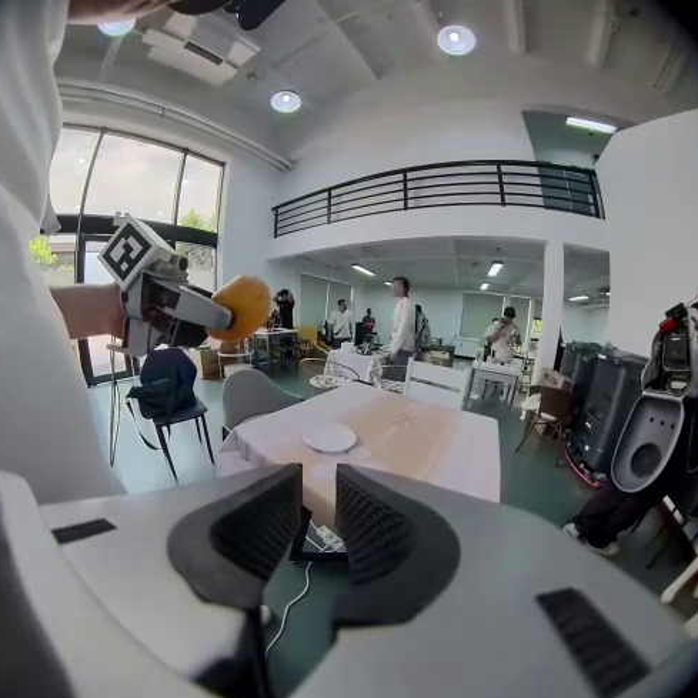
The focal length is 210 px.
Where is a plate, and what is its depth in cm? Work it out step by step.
Position in the image: (329, 437)
Edges: (303, 437), (357, 437)
Size in pixels = 357 - 303 = 54 px
Real size ≈ 15.9 cm
Distance from the camera = focal length × real size / size in pixels = 210 × 15.9 / 54 = 61.8 cm
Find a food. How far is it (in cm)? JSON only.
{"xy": [243, 304], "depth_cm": 23.5}
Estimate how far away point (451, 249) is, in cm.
334.0
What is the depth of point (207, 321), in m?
0.210
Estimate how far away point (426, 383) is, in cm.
124.2
